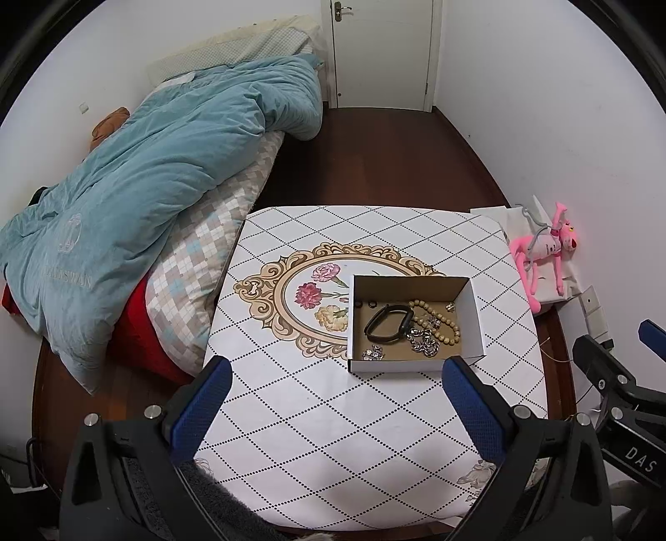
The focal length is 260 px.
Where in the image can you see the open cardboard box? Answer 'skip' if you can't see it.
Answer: (x=475, y=316)
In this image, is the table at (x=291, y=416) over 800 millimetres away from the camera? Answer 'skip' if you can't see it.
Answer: no
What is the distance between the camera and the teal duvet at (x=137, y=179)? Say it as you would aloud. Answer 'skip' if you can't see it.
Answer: three hundred forty-nine millimetres
